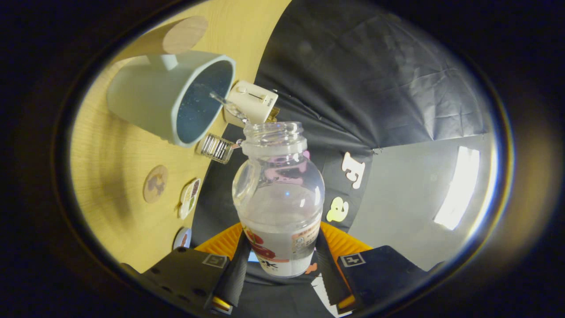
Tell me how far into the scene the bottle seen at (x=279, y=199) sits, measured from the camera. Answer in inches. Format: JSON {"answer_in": 3.3}
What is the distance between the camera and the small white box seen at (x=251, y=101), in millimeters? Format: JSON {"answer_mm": 401}
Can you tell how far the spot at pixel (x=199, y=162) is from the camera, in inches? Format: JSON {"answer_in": 17.8}
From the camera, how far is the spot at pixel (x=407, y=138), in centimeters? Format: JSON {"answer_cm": 100.7}
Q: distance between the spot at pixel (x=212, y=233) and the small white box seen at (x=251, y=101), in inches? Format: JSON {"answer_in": 31.8}
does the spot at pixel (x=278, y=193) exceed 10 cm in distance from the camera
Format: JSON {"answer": false}
